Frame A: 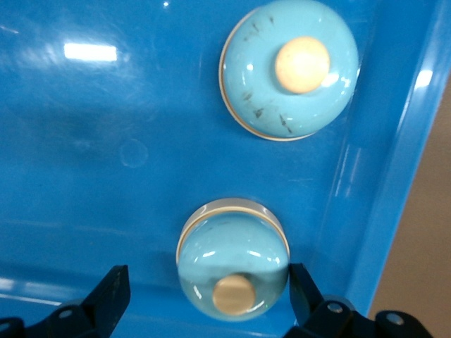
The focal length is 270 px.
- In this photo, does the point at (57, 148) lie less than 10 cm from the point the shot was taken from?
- No.
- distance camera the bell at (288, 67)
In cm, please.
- 10 cm or so.
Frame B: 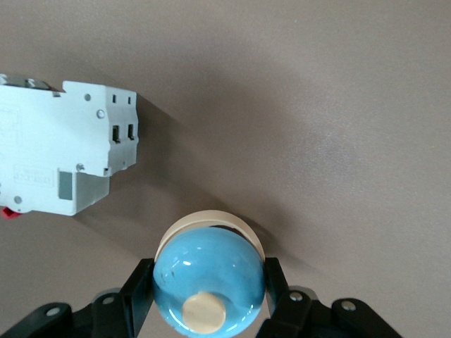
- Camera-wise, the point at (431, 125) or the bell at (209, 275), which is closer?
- The closer one is the bell at (209, 275).
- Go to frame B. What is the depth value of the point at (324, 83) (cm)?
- The depth is 15 cm.
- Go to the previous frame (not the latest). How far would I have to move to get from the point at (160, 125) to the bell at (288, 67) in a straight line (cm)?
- ~8 cm
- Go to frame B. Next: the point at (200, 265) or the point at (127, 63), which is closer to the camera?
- The point at (200, 265), it seems.
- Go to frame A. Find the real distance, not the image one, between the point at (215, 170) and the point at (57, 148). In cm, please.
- 9 cm
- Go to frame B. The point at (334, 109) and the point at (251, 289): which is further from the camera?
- The point at (334, 109), by depth.
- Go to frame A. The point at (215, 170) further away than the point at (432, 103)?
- Yes.
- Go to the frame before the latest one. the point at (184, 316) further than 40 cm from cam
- No.
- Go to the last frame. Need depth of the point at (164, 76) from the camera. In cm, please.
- The depth is 15 cm.
